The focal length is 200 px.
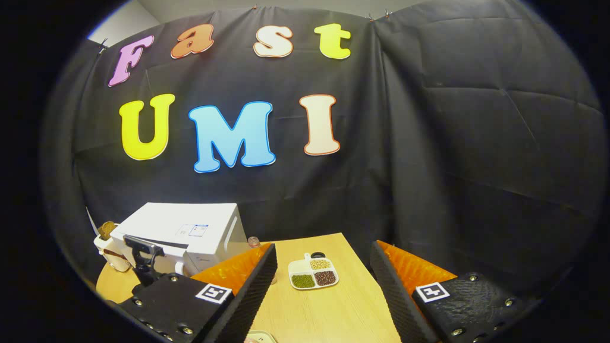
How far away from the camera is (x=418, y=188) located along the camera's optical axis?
64.4 centimetres

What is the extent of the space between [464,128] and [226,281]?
28.38 inches

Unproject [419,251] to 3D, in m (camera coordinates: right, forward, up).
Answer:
(0.468, 0.625, -0.386)

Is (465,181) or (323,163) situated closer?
(465,181)

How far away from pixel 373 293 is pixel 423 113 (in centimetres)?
74.3

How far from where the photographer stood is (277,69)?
692mm

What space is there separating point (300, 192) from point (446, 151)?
604 millimetres

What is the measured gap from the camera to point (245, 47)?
0.642 metres

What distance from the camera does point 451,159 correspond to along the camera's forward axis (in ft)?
1.727

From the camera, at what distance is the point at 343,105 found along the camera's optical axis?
2.530 feet

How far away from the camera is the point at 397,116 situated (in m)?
0.711

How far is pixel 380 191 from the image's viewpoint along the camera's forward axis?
0.800 meters

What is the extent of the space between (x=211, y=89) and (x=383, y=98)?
29.93 inches

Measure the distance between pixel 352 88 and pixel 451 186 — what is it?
24.81 inches

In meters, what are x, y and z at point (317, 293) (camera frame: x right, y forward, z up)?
(0.025, 0.447, -0.403)

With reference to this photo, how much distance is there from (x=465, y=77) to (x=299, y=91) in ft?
2.183

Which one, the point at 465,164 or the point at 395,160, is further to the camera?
the point at 395,160

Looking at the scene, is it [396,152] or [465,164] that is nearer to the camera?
[465,164]

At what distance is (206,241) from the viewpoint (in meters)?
0.372

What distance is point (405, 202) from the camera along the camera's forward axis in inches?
27.16

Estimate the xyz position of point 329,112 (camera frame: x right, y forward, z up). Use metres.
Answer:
(0.101, 0.761, 0.284)
